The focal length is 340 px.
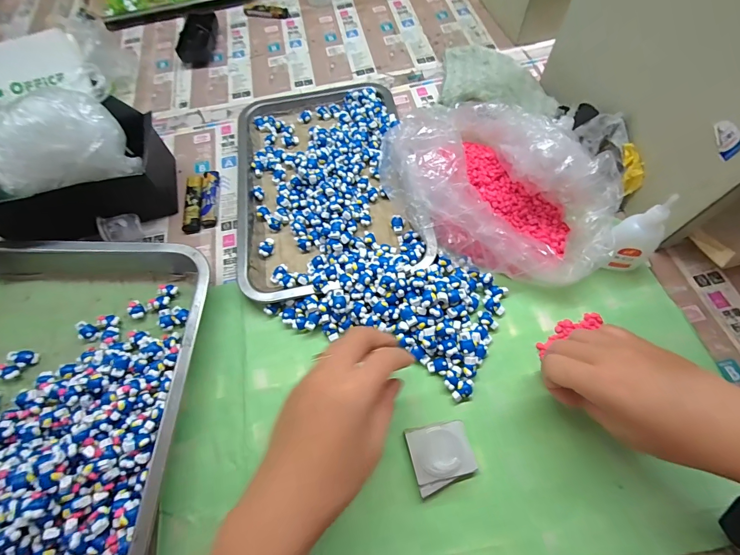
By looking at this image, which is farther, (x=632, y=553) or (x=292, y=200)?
(x=292, y=200)

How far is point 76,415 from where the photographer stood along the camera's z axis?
0.299 metres

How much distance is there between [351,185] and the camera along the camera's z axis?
406 mm

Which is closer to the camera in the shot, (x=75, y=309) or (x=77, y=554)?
(x=77, y=554)

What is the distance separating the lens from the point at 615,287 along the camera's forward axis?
0.340 meters

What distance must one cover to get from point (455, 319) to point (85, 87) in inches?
17.65

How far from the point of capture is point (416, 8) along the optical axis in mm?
595

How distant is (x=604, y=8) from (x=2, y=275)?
702 millimetres

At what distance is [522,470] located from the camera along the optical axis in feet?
0.909

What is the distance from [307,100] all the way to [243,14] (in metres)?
0.277

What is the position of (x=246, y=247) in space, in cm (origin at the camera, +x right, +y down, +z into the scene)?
(-13.4, -3.2, 37.1)

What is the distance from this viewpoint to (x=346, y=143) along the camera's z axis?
0.435 meters

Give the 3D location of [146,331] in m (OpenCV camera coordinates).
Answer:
(-0.227, 0.054, 0.346)

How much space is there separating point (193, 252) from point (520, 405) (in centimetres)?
34.4

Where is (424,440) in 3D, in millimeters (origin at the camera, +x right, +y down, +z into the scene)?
(44, 133, 279)

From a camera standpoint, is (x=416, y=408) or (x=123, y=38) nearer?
(x=416, y=408)

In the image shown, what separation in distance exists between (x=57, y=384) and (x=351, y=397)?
0.963 feet

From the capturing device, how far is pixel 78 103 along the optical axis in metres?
0.316

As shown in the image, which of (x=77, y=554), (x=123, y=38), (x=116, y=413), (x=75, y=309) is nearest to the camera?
(x=77, y=554)

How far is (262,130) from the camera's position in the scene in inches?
18.58

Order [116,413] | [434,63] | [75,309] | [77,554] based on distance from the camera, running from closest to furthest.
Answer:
[77,554]
[116,413]
[75,309]
[434,63]

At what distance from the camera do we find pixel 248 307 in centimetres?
35.9

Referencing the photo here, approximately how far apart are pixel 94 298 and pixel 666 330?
568 millimetres
